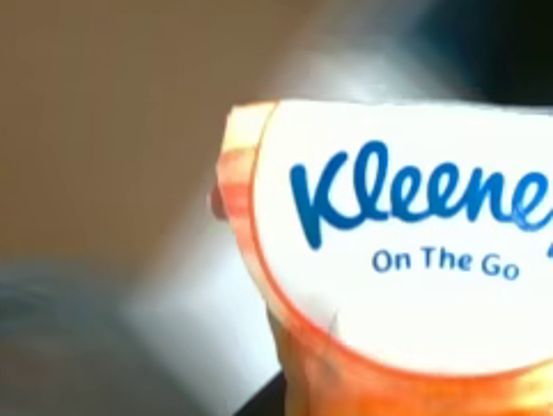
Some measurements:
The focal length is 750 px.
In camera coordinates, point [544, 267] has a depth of 6.5 centimetres.
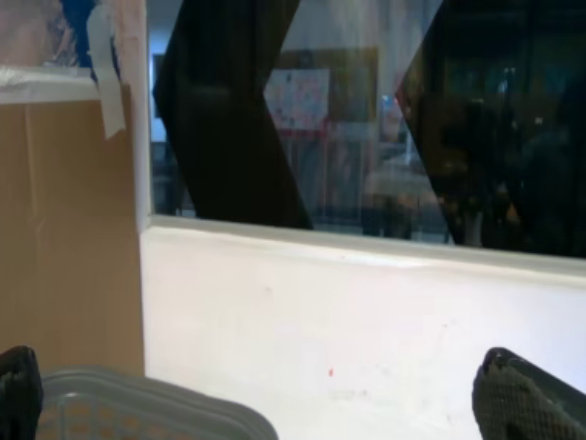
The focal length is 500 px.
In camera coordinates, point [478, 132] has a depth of 70.9 centimetres.
